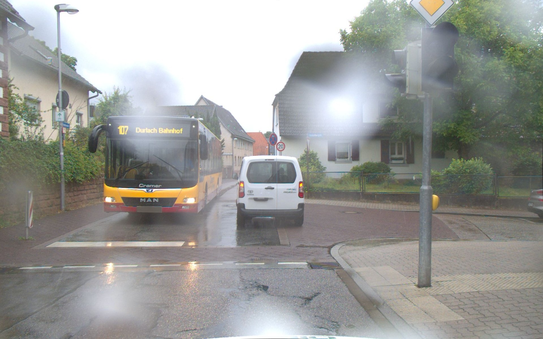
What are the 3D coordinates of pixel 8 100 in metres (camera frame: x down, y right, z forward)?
(-2.16, -9.07, 15.50)

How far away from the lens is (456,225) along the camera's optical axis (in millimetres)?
13581

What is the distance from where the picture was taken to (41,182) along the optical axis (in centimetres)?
1320

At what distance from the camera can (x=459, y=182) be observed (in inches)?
750

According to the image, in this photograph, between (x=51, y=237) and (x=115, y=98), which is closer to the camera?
(x=51, y=237)

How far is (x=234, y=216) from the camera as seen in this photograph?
11503mm

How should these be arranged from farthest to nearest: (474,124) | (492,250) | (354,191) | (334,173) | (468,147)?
(334,173)
(468,147)
(474,124)
(354,191)
(492,250)

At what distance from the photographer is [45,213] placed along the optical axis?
534 inches

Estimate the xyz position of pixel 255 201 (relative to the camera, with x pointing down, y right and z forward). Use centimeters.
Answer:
(86, -51, 1164)

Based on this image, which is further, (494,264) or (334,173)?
(334,173)

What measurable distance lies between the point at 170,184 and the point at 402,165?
21.1 metres

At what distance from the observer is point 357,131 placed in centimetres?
2981

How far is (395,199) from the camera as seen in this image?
19480 millimetres

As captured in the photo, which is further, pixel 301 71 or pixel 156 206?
pixel 301 71

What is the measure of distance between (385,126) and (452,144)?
186 inches

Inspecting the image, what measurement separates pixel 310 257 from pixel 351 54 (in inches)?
141

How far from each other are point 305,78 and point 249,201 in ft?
73.9

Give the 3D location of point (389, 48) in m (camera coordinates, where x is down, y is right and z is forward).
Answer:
(-1.50, 1.51, 6.07)

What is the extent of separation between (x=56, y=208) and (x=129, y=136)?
4.22 meters

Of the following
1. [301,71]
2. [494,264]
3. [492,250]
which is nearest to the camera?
[494,264]

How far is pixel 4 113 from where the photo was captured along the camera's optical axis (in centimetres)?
1519

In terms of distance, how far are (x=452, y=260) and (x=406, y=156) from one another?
23.5 metres

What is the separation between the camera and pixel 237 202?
12115 mm
